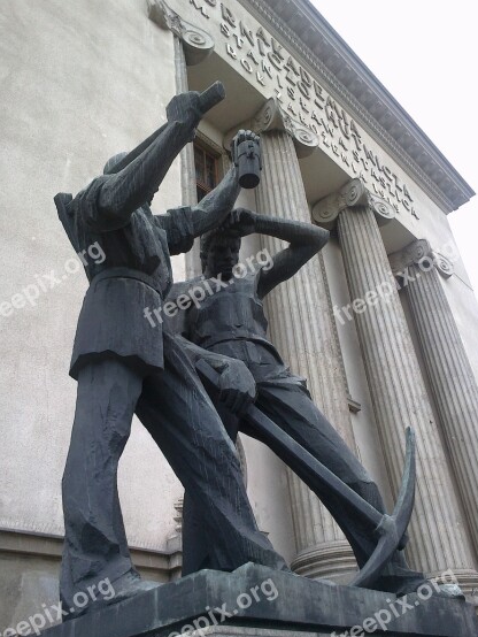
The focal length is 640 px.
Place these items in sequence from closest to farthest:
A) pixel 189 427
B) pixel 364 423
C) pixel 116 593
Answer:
pixel 116 593 → pixel 189 427 → pixel 364 423

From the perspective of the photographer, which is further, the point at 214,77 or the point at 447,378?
the point at 447,378

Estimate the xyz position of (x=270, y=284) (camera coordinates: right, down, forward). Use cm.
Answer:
(22, -24, 443)

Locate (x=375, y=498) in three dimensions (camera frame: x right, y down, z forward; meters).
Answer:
(0.75, 1.00, 3.52)

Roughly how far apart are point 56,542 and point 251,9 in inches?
549

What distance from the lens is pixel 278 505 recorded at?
1044 centimetres

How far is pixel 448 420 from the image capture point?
1593cm

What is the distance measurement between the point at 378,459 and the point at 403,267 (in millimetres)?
7070

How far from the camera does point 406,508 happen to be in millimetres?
3444

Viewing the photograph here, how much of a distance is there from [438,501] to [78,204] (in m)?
10.5

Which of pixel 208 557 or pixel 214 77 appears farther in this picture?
pixel 214 77

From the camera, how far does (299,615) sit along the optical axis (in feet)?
8.12

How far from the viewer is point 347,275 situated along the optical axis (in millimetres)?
16565

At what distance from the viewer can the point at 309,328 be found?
456 inches

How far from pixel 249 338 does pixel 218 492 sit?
120 cm

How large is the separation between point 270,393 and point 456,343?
568 inches

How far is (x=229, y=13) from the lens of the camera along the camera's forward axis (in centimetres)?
1464

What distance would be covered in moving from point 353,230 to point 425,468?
6621 mm

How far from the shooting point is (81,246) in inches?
135

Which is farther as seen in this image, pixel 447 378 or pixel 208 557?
pixel 447 378

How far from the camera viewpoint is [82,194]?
3.33 meters

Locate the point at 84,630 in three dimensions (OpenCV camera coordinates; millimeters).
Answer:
(-609, 1229, 2493)

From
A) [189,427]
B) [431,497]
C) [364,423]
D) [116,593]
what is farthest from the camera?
[364,423]
